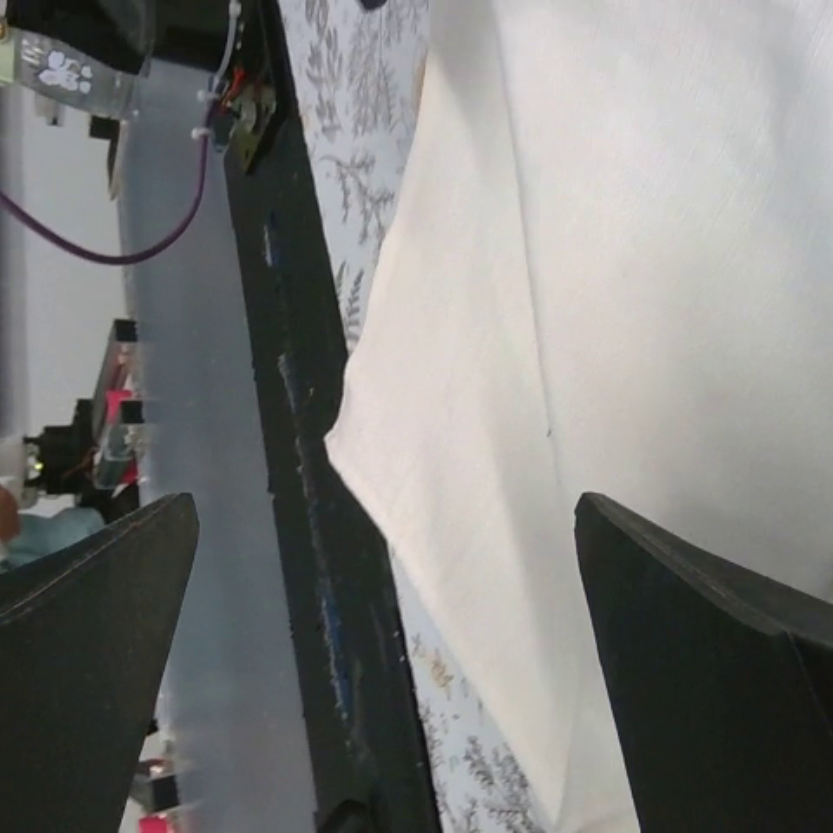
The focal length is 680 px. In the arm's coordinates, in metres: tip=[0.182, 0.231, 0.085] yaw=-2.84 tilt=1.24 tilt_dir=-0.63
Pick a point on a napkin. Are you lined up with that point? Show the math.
Napkin: at (667, 261)
Going straight down, the gripper lands at: (620, 493)
Offset right in the picture: about 0.016 m
Offset up in the picture: about 0.060 m
Picture right, in the arm's axes = (cos(yaw), sin(yaw)) = (cos(-2.84), sin(-2.84)) = (-0.955, -0.297)
Picture up, in the arm's axes = (-sin(yaw), cos(yaw)) = (0.297, -0.955)
Move = offset right * picture right + offset up * picture up = 0.016 * (-0.955, -0.297) + 0.060 * (0.297, -0.955) = (0.003, -0.062) m
Goal = tip + move = (0.182, 0.231) + (0.003, -0.062) = (0.185, 0.169) m
Length of the move = sqrt(0.003^2 + (-0.062)^2) = 0.062 m
Lined up (within 0.02 m)? 0.062 >= 0.02, so no
